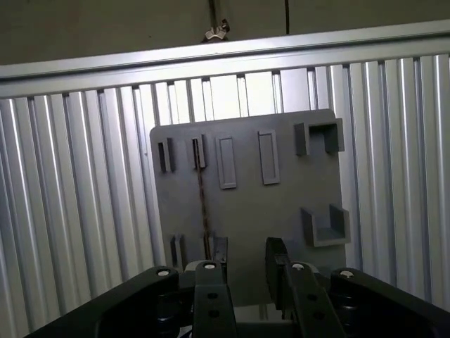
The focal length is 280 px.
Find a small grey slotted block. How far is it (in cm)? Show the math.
Location: (333, 234)
Opposite edges: (303, 228), (348, 222)
Span in the image = sqrt((348 - 303)^2 + (228 - 222)^2) = 45 px
Actual span: about 4.7 cm
Distance = focal length * actual span / span in the image = 280 * 4.7 / 45 = 29.2 cm
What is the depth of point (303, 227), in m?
0.312
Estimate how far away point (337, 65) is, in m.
0.309
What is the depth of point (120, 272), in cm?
32.5
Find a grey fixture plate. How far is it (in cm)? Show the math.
Location: (269, 167)
Opposite edges: (244, 117), (264, 302)
Span in the image = sqrt((264 - 244)^2 + (302 - 117)^2) = 186 px
Actual span: about 21.4 cm
Distance = focal length * actual span / span in the image = 280 * 21.4 / 186 = 32.2 cm
